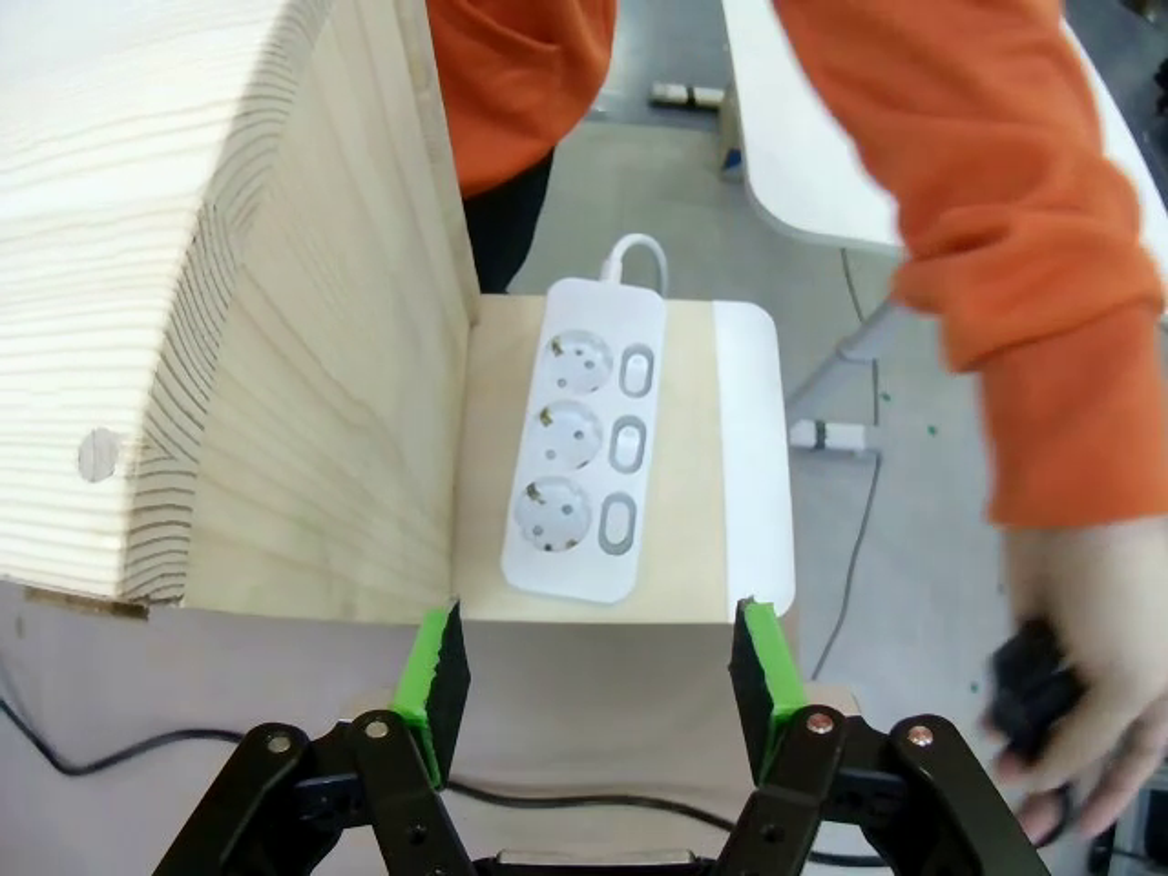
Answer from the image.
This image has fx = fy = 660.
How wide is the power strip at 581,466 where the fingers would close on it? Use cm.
6.8
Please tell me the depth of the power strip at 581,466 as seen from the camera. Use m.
0.340
